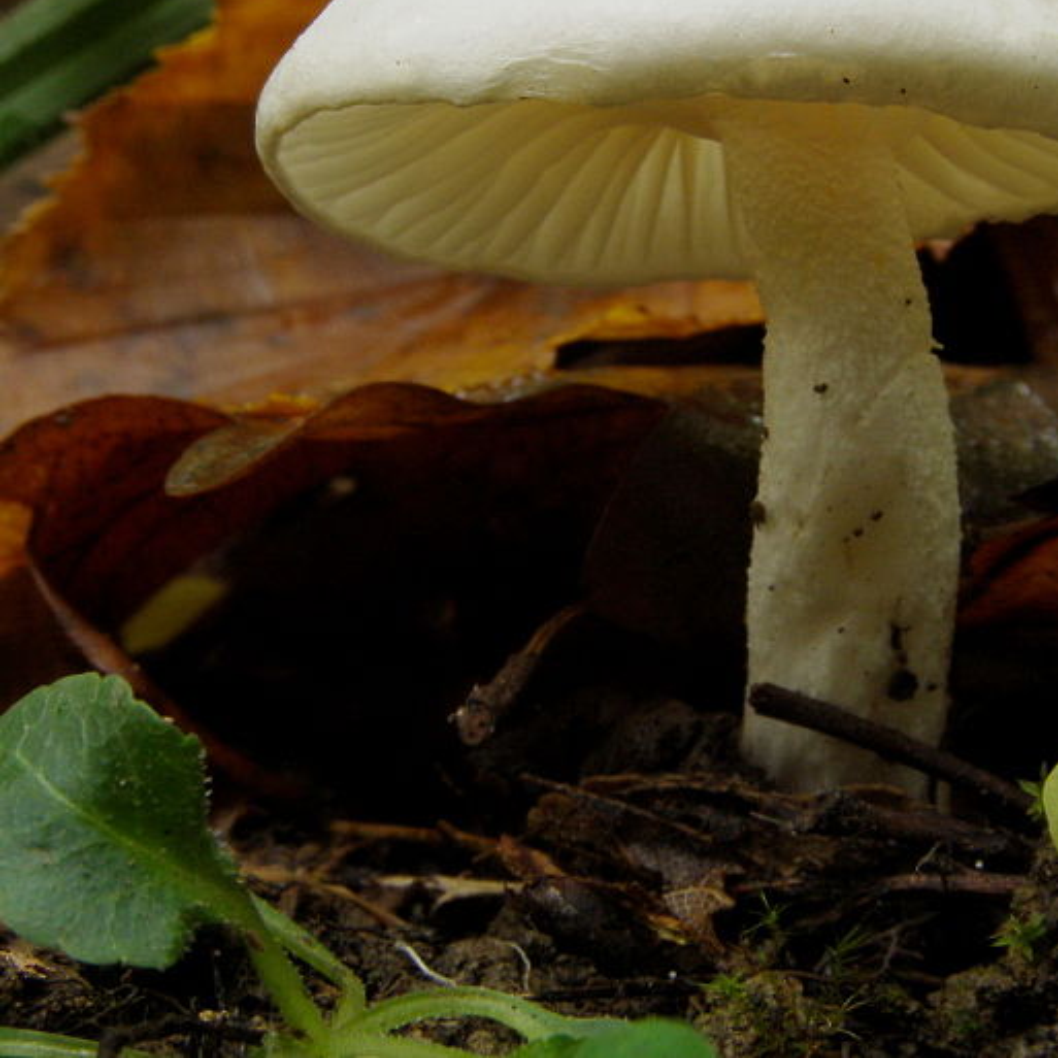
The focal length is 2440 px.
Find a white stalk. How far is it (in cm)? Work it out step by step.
Pixel: (846, 444)
Edges: (821, 110), (865, 778)
Size in pixels = sqrt((865 - 821)^2 + (778 - 110)^2) = 669 px
Actual size: about 3.6 cm
Depth = focal length * actual size / size in pixels = 2440 * 3.6 / 669 = 13.1 cm
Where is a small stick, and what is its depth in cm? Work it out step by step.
Pixel: (885, 745)
Edges: (751, 689), (1028, 803)
Size in pixels = sqrt((1028 - 751)^2 + (803 - 689)^2) = 300 px
Actual size: about 1.5 cm
Depth = focal length * actual size / size in pixels = 2440 * 1.5 / 300 = 12.2 cm
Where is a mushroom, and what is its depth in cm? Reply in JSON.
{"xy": [737, 159], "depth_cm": 13.3}
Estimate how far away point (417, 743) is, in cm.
14.8
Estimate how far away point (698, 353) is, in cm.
16.1
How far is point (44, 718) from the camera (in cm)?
11.4
